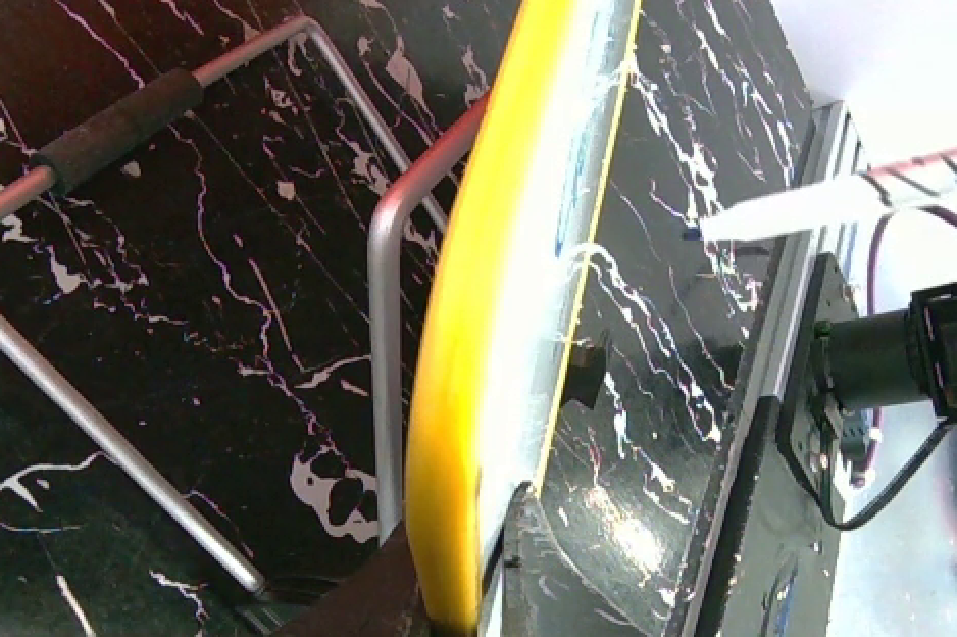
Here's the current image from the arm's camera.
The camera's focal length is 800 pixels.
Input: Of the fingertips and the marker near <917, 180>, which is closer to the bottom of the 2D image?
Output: The fingertips
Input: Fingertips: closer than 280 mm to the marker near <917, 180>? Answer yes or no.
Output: Yes
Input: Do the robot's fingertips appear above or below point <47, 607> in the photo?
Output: Above
